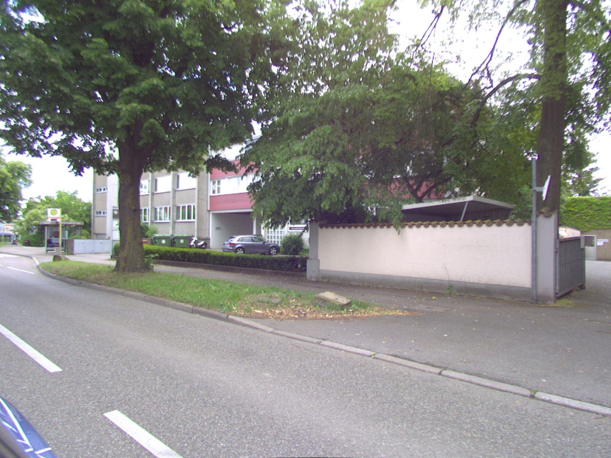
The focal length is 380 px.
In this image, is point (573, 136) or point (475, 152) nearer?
point (573, 136)

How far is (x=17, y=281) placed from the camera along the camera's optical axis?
12882mm

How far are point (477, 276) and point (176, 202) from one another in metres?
36.3

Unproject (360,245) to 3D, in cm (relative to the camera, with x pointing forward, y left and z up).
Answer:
(1104, -160, -46)

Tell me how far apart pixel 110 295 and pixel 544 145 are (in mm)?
12494

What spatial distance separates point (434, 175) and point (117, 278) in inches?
464

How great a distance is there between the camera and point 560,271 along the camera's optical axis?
310 inches

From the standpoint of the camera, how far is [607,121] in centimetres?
1066

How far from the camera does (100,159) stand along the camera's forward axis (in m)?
14.6

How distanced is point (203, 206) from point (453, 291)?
104ft

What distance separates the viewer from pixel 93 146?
46.5ft

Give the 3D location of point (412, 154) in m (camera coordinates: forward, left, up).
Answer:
(11.62, -3.30, 2.24)

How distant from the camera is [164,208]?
4246 cm

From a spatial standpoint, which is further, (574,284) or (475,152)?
(475,152)

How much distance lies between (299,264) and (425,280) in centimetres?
503

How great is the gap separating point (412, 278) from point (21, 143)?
14.1 m

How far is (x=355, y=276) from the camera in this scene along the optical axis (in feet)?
36.6

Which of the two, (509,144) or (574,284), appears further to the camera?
(509,144)

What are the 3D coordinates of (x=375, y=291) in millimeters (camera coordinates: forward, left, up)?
(9960, -1840, -1584)

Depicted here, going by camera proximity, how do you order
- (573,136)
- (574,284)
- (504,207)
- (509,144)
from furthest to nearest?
(504,207)
(509,144)
(573,136)
(574,284)

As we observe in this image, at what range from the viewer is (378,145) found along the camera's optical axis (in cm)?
1108

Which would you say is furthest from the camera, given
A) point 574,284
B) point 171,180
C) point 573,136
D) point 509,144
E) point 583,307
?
point 171,180

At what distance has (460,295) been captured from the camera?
8.95 m
